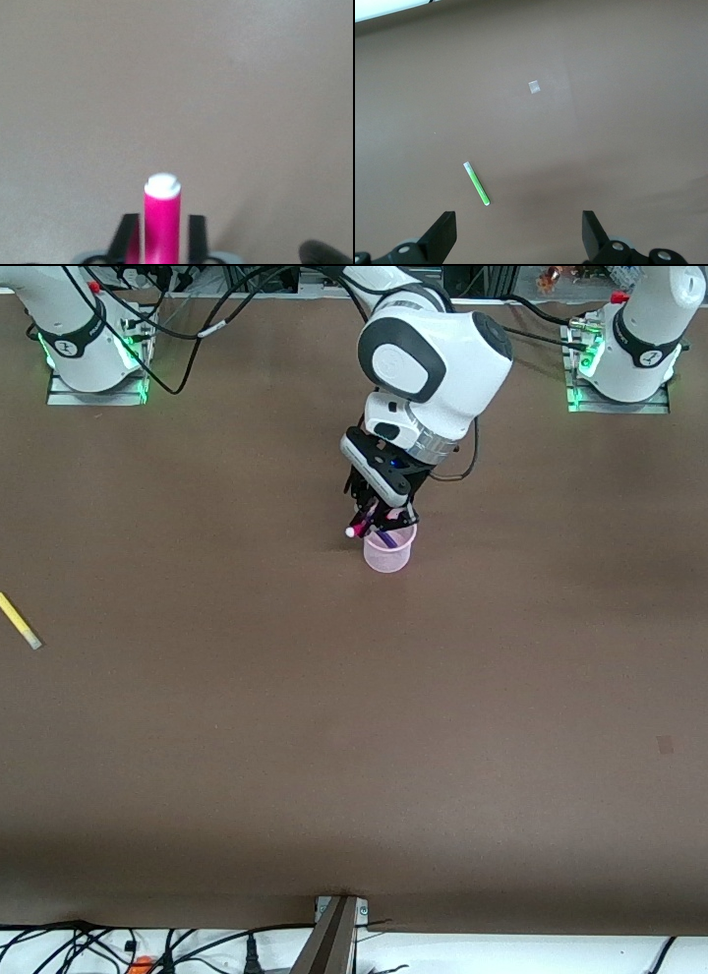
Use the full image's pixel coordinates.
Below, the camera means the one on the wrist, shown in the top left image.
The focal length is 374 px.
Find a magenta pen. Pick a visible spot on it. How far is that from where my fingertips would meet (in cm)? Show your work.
Where the fingertips would meet: at (165, 237), depth ≈ 16.4 cm
Magenta pen: at (161, 254), depth ≈ 14.8 cm
Forward = object depth - fingertip depth = 14.8 - 16.4 = -1.6 cm
Right of the fingertips ≈ -0.1 cm
Down from the fingertips ≈ 0.1 cm
Straight-line distance = √(forward² + right² + down²) = √((-1.6)² + (-0.1)² + 0.1²) = 1.6 cm
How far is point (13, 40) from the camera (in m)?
0.36
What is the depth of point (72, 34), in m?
0.36
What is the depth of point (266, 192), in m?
0.31
